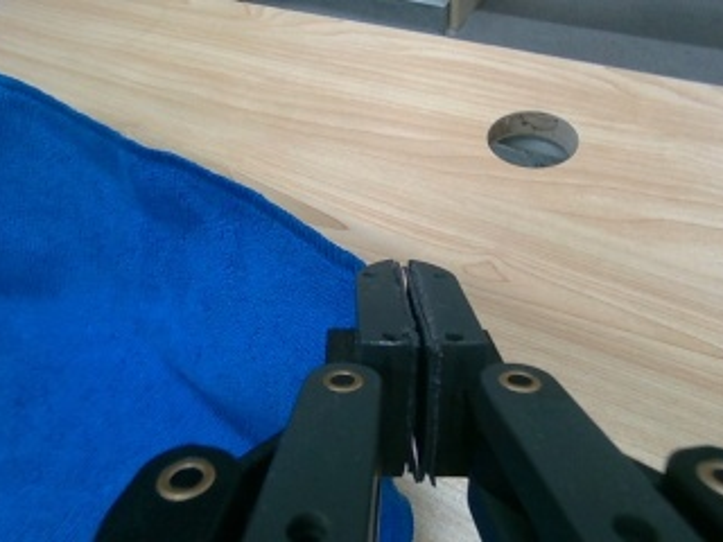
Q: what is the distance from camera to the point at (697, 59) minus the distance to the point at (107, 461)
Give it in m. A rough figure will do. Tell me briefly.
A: 1.03 m behind.
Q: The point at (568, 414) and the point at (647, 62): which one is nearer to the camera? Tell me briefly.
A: The point at (568, 414) is closest.
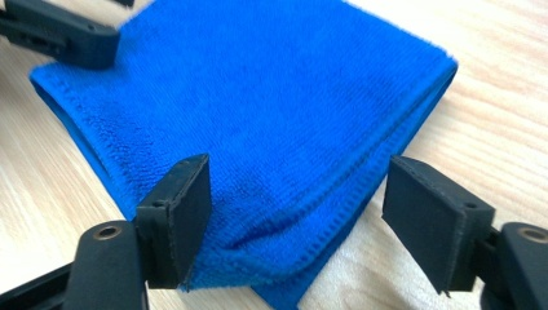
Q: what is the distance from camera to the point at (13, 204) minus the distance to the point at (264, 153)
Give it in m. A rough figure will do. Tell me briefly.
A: 0.03 m behind.
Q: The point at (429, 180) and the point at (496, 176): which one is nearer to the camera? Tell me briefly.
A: The point at (429, 180) is closest.
